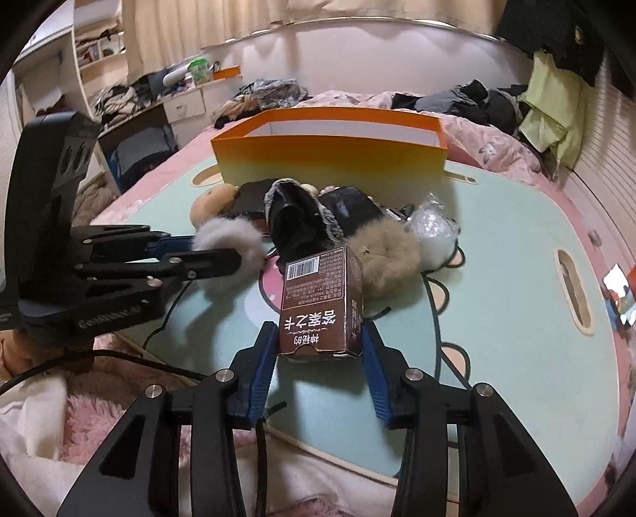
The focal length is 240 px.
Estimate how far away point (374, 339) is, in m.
0.098
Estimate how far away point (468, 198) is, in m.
0.212
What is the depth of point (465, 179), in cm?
23.9
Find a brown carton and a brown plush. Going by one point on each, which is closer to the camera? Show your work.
Brown carton: at (321, 311), depth ≈ 11.2 cm
Brown plush: at (387, 252), depth ≈ 13.8 cm
Depths: 11.2 < 13.8
Closer to the camera: brown carton
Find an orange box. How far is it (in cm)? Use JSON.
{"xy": [392, 155], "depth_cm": 17.2}
